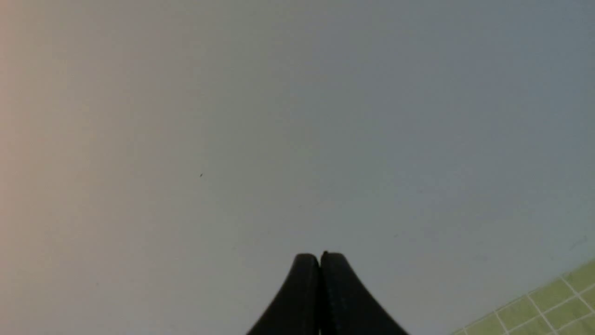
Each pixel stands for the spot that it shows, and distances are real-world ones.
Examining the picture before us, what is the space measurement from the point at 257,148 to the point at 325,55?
0.139 metres

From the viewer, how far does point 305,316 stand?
8.3 cm

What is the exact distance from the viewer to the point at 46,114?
50.5 cm

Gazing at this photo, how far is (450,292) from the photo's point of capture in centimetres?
58.4

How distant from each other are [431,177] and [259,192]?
8.61 inches

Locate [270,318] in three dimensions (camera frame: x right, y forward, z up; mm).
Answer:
(-5, 83, -29)

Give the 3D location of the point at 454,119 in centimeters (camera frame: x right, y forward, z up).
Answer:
(18.8, 50.4, 6.2)

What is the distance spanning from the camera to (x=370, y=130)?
1.694ft

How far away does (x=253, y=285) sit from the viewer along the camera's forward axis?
585mm

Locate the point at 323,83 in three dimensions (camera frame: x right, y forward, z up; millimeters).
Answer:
(31, 503, 104)

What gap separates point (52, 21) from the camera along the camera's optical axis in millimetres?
468

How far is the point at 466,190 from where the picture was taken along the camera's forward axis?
1.750 ft

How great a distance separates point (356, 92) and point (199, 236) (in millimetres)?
278

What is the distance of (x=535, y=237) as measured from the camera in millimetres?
554

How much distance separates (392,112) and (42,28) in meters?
0.410

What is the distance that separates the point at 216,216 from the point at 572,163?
0.453 m

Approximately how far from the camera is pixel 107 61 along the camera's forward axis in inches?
18.98

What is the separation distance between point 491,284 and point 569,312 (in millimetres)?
94
